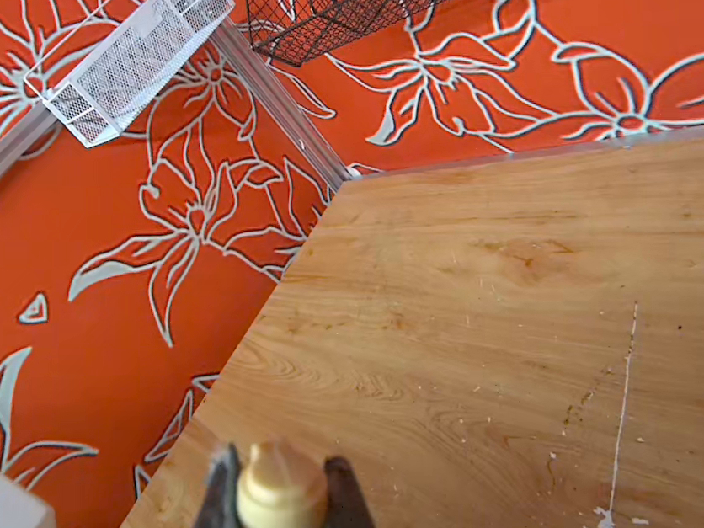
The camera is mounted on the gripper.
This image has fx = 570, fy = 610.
Camera-to-point [130, 275] range?
Answer: Approximately 81.1 cm
I need to know which is nearer the camera, point [432, 287] or point [511, 495].
Answer: Point [511, 495]
What's the z-distance of point [90, 115] from the camera?
Answer: Approximately 64.9 cm
Which one's nearer, point [290, 200] or point [48, 370]?
Answer: Point [48, 370]
